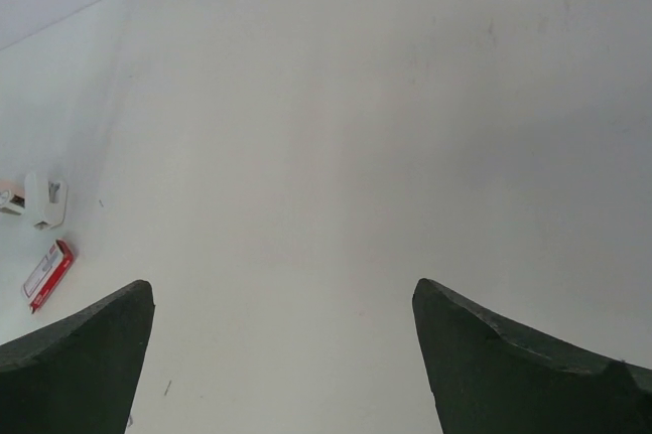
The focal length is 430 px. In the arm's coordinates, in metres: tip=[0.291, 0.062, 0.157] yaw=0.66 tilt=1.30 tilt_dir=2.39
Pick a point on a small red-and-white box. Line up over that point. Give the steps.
Small red-and-white box: pixel (42, 282)
Spot straight below the gripper: (402, 340)
Offset right in the picture ≈ -0.385 m
Offset up in the picture ≈ 0.088 m
Picture right, in the arm's axes = (cos(yaw), sin(yaw)) = (cos(0.66), sin(0.66)) = (0.790, 0.613)
Picture up, in the arm's axes = (-sin(yaw), cos(yaw)) = (-0.613, 0.790)
Move = offset right * picture right + offset up * picture up = -0.385 * (0.790, 0.613) + 0.088 * (-0.613, 0.790) = (-0.358, -0.166) m
Target = tip + move = (0.291, 0.062) + (-0.358, -0.166) = (-0.067, -0.104) m
Length of the move = sqrt((-0.358)^2 + (-0.166)^2) = 0.395 m
Already lined up (within 0.02 m)? 0.395 >= 0.02, so no
